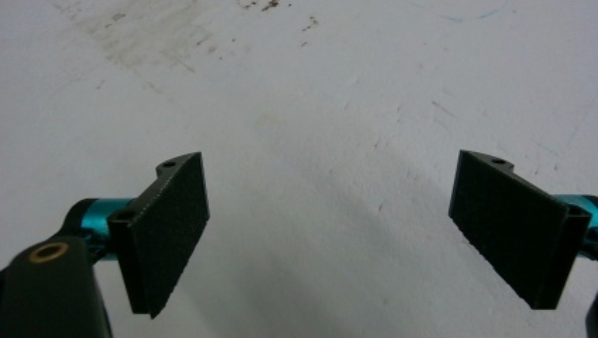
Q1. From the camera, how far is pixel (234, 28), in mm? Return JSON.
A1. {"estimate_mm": 198}

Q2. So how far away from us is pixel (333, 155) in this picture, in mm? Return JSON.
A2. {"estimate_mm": 157}

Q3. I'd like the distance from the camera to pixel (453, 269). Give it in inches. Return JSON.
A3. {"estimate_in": 5.2}

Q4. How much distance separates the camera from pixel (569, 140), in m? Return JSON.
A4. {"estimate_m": 0.157}

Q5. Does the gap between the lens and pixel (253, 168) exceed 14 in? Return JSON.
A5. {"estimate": false}

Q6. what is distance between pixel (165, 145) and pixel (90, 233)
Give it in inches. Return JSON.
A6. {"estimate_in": 3.7}

